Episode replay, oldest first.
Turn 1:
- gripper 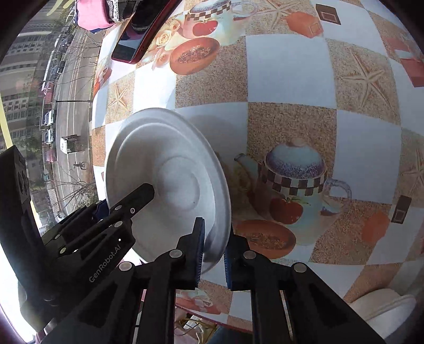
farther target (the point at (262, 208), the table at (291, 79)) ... the point at (262, 208)
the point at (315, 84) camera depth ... 8.7 cm
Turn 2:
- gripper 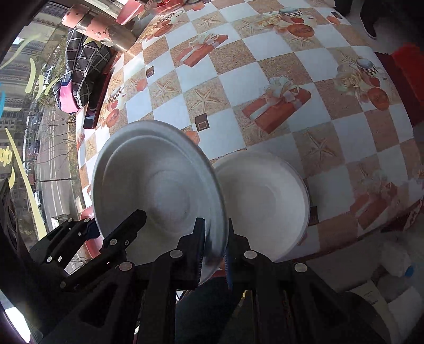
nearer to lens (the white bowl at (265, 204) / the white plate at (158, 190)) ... the white plate
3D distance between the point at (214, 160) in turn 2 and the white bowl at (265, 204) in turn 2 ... 8.7 cm
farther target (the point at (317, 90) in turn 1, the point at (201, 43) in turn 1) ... the point at (201, 43) in turn 1
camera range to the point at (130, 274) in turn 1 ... 6.2 cm
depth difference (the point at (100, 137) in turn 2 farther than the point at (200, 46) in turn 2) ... 8.6 cm
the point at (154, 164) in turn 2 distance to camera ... 15.1 cm
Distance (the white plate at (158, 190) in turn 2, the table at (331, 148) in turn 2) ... 21.4 cm
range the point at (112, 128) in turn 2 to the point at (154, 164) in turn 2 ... 22.1 cm
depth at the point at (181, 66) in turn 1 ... 12.8 cm
